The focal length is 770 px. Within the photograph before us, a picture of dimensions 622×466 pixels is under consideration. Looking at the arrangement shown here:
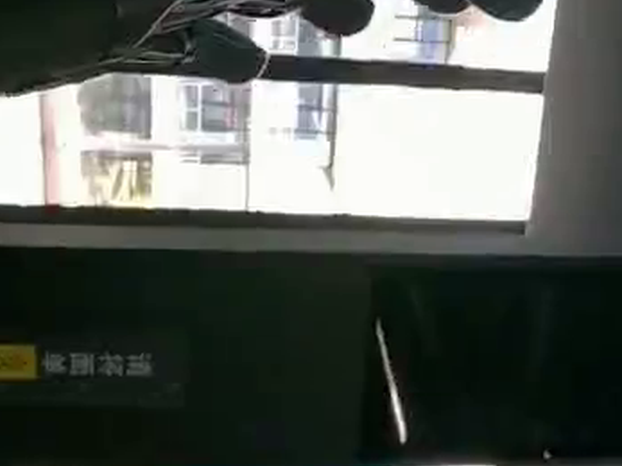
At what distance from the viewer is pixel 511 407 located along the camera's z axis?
0.471m

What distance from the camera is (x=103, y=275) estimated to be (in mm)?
439

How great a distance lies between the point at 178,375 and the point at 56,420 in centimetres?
7.6

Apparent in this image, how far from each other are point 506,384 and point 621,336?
7.7 cm

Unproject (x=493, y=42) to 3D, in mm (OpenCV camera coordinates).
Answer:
(563, -586, 2303)

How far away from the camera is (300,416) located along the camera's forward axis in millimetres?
469

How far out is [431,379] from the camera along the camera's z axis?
464 mm

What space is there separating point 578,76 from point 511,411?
1819 mm

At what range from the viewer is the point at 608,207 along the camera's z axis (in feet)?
7.137

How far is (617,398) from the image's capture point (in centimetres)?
47.1

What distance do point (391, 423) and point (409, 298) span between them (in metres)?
0.083

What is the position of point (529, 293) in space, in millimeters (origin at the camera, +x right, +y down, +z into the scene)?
(131, 36, 448)

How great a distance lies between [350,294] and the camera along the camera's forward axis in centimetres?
44.7

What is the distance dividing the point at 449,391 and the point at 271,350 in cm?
11.2

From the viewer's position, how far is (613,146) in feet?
6.995

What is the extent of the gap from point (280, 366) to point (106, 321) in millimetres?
103

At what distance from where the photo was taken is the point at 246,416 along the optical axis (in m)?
0.468

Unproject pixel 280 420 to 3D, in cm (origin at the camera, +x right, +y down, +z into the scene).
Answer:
(-1.8, 11.4, 47.0)
